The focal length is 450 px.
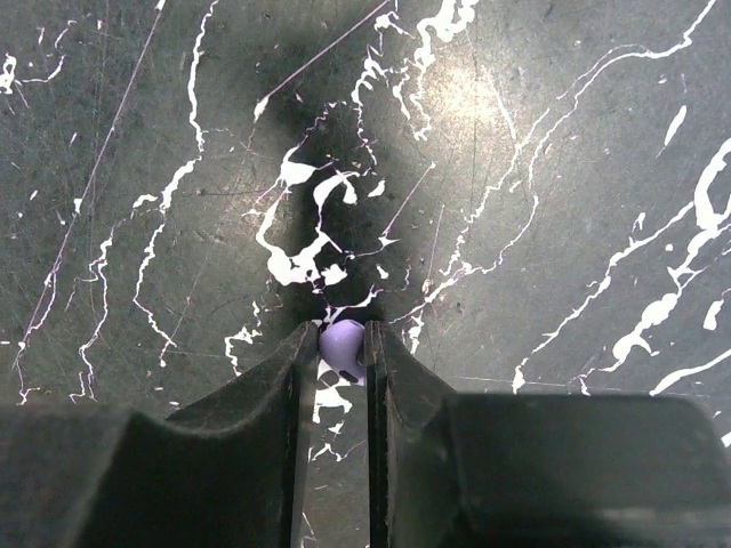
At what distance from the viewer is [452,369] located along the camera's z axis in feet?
0.524

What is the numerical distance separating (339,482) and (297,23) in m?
0.164

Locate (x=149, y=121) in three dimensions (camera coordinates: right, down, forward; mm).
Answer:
(-60, -43, 123)

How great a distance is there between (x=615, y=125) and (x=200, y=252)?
0.127 meters

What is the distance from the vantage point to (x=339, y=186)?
0.432ft

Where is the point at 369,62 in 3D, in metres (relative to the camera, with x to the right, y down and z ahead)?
(0.001, -0.057, 0.118)

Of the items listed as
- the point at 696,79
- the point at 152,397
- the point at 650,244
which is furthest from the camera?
the point at 152,397

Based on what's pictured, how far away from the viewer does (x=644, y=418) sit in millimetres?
33

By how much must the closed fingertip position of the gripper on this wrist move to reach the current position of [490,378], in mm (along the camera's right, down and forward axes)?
(53, 19, 12)

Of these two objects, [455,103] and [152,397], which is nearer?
[455,103]

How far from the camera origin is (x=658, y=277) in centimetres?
14.5

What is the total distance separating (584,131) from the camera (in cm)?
12.6

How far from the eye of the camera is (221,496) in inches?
2.01

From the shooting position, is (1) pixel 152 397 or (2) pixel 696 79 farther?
(1) pixel 152 397

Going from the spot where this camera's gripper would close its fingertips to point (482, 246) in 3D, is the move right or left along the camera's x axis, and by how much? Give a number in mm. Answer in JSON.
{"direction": "right", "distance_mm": 44}

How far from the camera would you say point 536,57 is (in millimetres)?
118

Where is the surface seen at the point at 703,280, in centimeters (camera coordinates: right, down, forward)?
(11.1, 0.1, 14.6)

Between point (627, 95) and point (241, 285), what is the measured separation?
0.126 m

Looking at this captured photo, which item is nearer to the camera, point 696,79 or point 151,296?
point 696,79

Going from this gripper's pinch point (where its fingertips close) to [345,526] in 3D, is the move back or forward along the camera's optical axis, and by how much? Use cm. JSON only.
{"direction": "forward", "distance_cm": 4.5}

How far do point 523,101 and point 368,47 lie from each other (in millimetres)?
45

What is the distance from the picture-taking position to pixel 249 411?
2.85 inches

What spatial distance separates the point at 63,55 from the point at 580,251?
6.19 inches

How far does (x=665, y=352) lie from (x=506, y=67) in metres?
0.114

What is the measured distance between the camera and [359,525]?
0.194 metres

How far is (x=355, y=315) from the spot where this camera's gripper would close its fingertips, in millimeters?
6

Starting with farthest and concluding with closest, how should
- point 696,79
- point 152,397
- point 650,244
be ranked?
point 152,397 > point 650,244 > point 696,79
